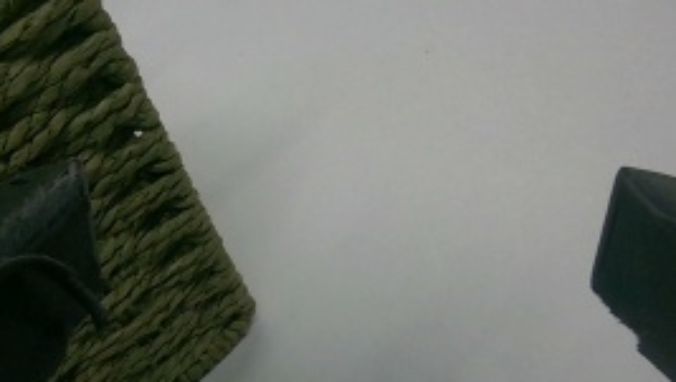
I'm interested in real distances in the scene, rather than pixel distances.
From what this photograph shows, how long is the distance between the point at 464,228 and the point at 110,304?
11.1 cm

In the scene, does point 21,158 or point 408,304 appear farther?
point 408,304

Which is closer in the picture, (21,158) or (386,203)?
(21,158)

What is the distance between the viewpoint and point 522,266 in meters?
0.167

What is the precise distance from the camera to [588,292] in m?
0.157

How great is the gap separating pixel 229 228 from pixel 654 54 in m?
0.185

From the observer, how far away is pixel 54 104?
98mm

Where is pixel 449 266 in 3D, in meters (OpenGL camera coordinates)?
(0.034, -0.024, -0.171)

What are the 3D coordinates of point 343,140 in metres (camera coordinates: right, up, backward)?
(0.002, 0.021, -0.228)

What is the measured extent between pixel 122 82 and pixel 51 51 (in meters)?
0.014

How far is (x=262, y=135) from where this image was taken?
0.241 meters

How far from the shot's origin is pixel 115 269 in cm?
12.3

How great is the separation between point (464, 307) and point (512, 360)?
0.020 m

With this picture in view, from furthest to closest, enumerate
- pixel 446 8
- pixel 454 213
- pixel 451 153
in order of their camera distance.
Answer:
pixel 446 8 > pixel 451 153 > pixel 454 213

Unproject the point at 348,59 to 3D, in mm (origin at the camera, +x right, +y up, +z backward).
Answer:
(5, 65, -274)

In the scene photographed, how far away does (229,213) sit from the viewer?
207 millimetres

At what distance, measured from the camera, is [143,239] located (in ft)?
0.412

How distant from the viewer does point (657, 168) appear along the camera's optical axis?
187 mm

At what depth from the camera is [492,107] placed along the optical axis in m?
0.226

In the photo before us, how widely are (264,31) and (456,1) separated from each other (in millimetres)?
107

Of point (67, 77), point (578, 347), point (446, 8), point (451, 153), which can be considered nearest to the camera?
point (67, 77)

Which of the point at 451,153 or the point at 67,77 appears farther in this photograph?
the point at 451,153

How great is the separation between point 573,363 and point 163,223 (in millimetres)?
109
